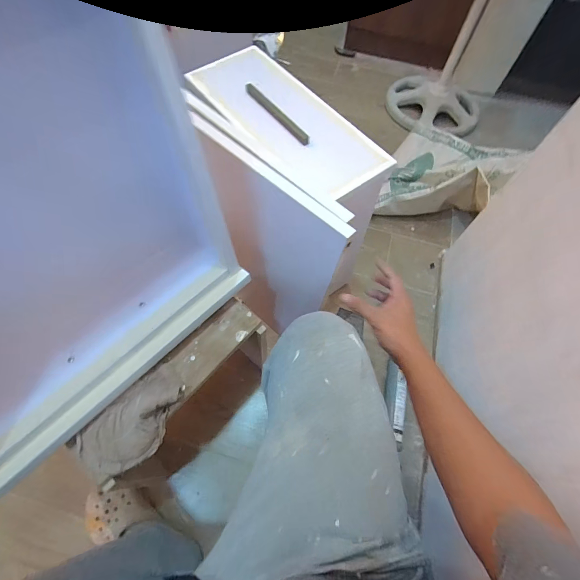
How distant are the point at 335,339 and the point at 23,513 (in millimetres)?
801

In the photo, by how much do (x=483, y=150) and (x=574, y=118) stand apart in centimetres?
69.0

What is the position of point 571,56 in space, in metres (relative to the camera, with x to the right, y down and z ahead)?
(1.118, -0.928, 1.271)

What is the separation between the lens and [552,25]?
4.164 feet

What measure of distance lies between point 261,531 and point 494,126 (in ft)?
6.50

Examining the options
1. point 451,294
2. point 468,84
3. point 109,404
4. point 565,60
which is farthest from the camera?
point 468,84

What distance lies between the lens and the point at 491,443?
0.37 metres

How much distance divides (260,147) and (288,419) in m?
0.45

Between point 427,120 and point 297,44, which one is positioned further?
point 297,44

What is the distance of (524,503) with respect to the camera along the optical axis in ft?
1.06

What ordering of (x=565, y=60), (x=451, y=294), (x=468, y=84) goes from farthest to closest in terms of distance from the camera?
(x=468, y=84), (x=565, y=60), (x=451, y=294)

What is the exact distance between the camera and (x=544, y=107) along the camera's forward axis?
1434 millimetres

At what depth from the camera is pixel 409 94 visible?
4.609ft

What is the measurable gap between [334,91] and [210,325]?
1.39 m

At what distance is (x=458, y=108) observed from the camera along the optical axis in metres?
1.43

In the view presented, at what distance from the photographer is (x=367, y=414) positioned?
1.304 ft

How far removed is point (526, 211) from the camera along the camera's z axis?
0.67 metres

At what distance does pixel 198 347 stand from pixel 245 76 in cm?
57.2

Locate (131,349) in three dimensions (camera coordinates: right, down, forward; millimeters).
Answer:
(-253, 96, 510)

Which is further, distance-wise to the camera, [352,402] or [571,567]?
[352,402]

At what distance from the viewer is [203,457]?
0.78 m

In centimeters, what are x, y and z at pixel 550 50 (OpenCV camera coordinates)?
(107.0, -98.1, 131.3)

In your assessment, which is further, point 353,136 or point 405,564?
point 353,136
